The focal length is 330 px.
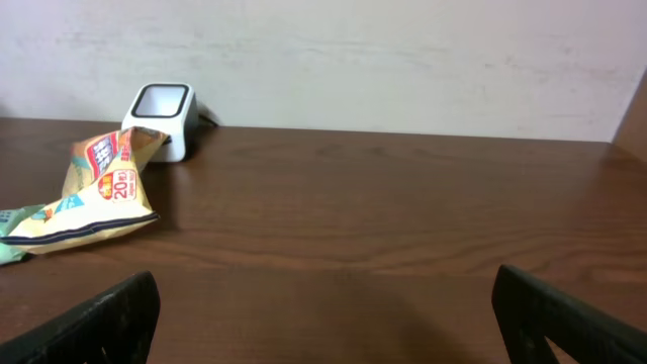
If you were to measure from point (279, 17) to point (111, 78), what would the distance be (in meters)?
0.32

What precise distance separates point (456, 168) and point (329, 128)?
23.6cm

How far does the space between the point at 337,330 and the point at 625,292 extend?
27.6 centimetres

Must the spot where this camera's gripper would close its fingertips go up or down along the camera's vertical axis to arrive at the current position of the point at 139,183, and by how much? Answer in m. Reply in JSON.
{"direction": "up", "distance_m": 0.032}

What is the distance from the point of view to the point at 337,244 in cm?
35.0

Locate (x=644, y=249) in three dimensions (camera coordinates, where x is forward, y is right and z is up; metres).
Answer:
(0.359, 0.357, -0.076)

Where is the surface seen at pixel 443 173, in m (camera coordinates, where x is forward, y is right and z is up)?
(0.488, 0.183, 0.011)

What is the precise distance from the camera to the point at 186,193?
0.42m

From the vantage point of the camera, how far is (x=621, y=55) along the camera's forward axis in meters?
0.54

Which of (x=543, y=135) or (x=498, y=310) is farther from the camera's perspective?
(x=543, y=135)

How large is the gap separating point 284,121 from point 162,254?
1.138 feet

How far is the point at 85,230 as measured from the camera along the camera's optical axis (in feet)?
0.98

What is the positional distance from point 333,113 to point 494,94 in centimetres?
28.7

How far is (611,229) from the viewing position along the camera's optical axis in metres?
0.39

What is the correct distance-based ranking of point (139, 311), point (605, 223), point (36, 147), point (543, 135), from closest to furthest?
1. point (139, 311)
2. point (605, 223)
3. point (36, 147)
4. point (543, 135)

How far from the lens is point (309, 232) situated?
1.201ft

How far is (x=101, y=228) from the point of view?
301 millimetres

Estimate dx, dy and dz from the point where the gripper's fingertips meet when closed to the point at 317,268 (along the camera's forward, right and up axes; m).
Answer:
(0.226, -0.002, -0.051)

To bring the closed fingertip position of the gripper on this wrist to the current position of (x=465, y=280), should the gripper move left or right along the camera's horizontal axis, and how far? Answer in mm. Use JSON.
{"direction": "right", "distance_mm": 139}

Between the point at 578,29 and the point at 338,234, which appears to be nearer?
the point at 338,234

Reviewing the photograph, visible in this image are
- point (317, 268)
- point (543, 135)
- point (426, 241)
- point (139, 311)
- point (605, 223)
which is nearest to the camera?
point (139, 311)

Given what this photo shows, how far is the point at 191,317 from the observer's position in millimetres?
269

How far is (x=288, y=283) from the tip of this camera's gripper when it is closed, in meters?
0.22

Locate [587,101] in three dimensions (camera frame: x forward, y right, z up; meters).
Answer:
(0.579, 0.477, 0.141)

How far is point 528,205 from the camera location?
423 millimetres

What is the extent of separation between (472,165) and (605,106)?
0.30 metres

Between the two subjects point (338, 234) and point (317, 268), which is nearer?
point (317, 268)
